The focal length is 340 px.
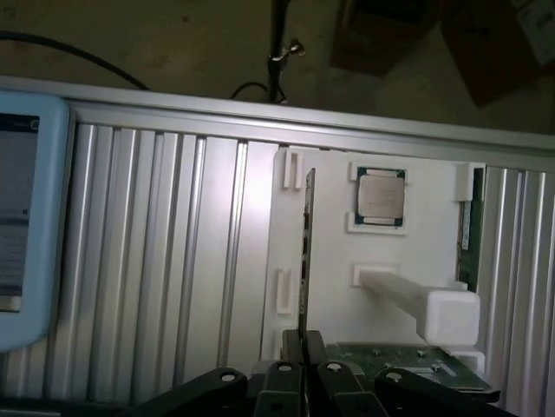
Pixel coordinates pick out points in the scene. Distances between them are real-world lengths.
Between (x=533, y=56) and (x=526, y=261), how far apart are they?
904mm

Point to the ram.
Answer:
(305, 252)

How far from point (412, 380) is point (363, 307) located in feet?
0.755

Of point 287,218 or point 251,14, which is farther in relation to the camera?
point 251,14

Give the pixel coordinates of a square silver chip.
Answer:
[380,195]

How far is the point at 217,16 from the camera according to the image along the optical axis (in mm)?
1202

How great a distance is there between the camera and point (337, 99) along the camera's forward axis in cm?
119.6

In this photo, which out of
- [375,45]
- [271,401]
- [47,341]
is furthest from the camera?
[375,45]

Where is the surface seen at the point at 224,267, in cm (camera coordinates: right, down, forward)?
(-5.0, 5.2, 32.5)

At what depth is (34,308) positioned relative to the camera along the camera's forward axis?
279 mm

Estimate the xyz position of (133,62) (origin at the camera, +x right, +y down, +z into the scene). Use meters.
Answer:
(-0.502, -0.522, 1.182)

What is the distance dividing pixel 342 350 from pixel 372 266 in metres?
0.081

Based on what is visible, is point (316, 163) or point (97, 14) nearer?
point (316, 163)

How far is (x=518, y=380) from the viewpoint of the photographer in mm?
335

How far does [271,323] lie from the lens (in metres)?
0.320

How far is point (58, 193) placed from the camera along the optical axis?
28.7 centimetres

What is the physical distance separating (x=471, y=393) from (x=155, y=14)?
1.385 metres

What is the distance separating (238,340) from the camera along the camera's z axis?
0.322 m

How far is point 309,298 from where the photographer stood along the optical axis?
31.7cm

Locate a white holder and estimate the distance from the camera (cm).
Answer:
(329,261), 32.2 cm
